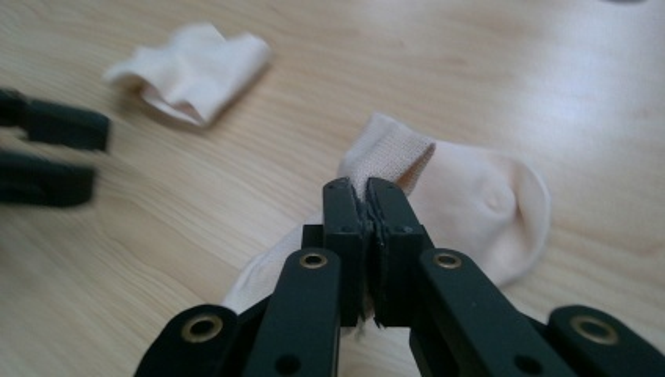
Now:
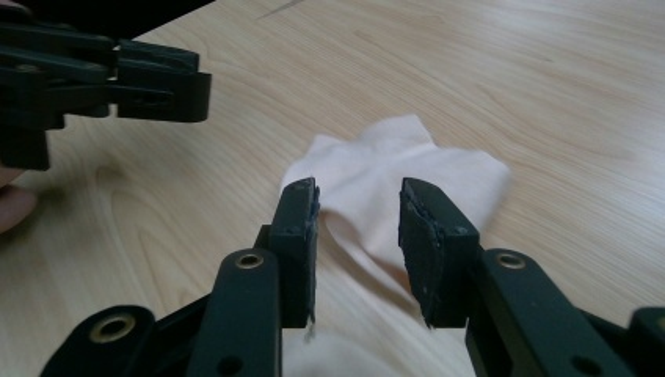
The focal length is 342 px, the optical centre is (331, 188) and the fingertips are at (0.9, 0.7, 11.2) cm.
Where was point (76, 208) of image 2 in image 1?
out of view
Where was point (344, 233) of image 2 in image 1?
[152, 95]
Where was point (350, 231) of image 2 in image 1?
[155, 92]
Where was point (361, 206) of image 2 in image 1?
[159, 73]
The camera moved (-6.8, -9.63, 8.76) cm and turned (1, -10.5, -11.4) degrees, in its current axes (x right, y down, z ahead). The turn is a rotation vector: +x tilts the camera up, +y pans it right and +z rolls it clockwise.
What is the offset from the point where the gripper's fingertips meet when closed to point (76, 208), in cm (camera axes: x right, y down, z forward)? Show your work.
In image 1: out of view, so can't triangulate
Depth by eye ≈ 20.2 cm
Right of the camera ≈ -15.3 cm
Down from the camera ≈ 1.2 cm
Offset = (right, down, depth) - fingertips = (-15.3, 1.2, 20.2) - (0.9, 0.7, 11.2) = (-16.2, 0.5, 9.0) cm
Between the fingers? no
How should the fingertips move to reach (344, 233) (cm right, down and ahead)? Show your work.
In image 1: (152, 95)
Lens distortion: small
With the camera's turn undone = (152, 95) rotated by (-1, 10.5, 11.4) degrees = (245, 82)
Shift in y = 82 - 233 = -151 px
Pixels from centre = 82 - 188 = -106 px
Depth = (focal length * move down - pixels from centre * move ahead) / shift = (342 * (-9.63) - (-106) * 8.76) / (-151) = (-3293.46 - (-928.56)) / (-151) = -2364.9 / (-151) = 15.7 cm
Right of the camera = (x - centre x) * depth / focal length = (344 - 331) * 15.7 / 342 = 0.6 cm
Down from the camera = (y - centre y) * depth / focal length = (233 - 188) * 15.7 / 342 = 2.1 cm
Offset = (right, down, depth) - fingertips = (0.6, 2.1, 15.7) - (0.9, 0.7, 11.2) = (-0.3, 1.4, 4.5) cm
Between the fingers? no
